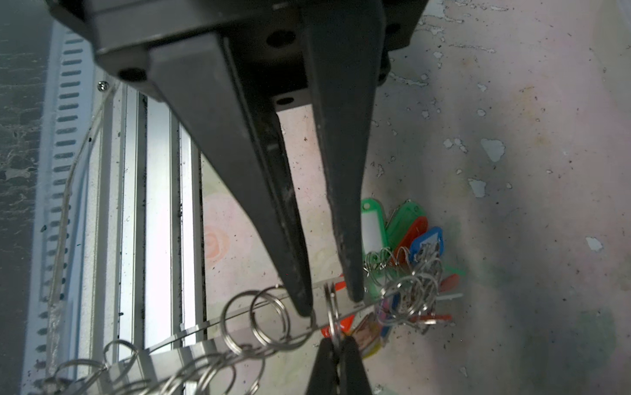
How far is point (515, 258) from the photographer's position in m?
0.22

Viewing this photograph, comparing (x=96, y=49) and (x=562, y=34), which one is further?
(x=562, y=34)

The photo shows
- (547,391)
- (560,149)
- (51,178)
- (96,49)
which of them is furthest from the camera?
(51,178)

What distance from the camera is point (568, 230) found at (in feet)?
0.72

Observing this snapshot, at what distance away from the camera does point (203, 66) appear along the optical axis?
0.215 feet

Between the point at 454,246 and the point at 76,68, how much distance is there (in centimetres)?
36.7

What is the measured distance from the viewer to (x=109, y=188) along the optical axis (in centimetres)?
25.8

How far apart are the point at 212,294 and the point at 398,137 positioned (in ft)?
0.63

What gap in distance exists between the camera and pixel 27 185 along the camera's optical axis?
264 mm

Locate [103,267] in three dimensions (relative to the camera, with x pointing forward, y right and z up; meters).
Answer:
(0.245, -0.167, -0.051)

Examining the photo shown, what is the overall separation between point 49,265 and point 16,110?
0.460 ft

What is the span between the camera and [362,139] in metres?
0.07

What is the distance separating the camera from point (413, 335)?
0.705ft

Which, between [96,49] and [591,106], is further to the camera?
[591,106]

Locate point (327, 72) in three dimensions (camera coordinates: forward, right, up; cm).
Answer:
(6.8, 0.3, 2.7)

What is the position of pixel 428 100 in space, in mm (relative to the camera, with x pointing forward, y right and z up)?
(249, 101, 80)

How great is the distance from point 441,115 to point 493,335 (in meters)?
0.17

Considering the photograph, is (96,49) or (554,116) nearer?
(96,49)

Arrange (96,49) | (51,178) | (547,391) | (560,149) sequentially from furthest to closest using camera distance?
(51,178) > (560,149) > (547,391) > (96,49)

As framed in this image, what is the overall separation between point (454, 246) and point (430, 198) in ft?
0.13

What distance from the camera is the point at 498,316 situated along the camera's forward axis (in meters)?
0.21

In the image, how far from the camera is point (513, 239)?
221 mm

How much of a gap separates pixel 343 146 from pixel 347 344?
0.06 meters
